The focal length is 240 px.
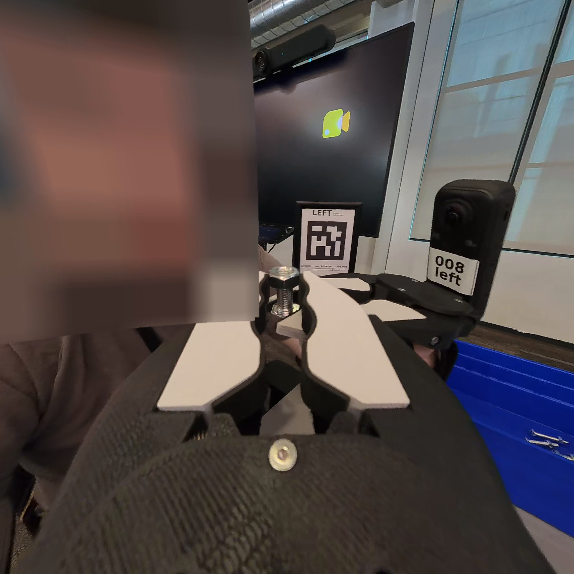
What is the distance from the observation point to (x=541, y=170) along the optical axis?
1.976 metres

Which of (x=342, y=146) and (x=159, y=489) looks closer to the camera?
(x=159, y=489)

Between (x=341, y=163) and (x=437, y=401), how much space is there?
157.6 cm

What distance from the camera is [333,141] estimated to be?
1.416 m

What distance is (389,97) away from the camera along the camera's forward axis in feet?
3.948

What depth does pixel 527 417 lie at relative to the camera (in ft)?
1.354

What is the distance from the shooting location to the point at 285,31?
2.402 m

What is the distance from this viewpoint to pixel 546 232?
2.034m

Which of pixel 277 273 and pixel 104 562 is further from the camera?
pixel 277 273

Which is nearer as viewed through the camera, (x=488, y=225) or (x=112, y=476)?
(x=112, y=476)

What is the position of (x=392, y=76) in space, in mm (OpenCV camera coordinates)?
(516, -1025, 1172)

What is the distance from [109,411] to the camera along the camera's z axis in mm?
62

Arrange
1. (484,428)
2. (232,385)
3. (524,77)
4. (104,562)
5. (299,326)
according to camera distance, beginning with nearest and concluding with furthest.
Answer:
(104,562) → (232,385) → (299,326) → (484,428) → (524,77)

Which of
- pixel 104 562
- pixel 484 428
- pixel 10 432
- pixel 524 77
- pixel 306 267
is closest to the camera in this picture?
pixel 104 562

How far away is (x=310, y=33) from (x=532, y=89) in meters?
1.958

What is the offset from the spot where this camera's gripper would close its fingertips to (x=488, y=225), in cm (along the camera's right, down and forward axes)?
(13.2, -3.4, 1.1)

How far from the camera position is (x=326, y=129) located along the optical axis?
4.673ft

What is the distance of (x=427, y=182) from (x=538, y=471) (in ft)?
9.219

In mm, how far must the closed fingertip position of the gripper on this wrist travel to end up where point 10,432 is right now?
269

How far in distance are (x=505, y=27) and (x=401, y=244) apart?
6.039ft

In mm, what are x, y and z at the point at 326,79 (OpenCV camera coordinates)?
(224, -1172, 1360)

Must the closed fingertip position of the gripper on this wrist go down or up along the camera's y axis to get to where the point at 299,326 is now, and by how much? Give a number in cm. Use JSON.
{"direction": "down", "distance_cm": 2.8}

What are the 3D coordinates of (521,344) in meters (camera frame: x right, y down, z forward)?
(2.045, 0.498, 2.097)

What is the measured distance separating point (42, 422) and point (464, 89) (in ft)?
10.708

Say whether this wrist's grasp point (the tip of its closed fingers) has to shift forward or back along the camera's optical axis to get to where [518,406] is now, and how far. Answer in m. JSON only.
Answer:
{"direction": "forward", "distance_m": 0.272}

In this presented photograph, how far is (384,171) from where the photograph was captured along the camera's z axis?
1.295 meters

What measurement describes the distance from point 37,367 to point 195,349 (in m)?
0.249
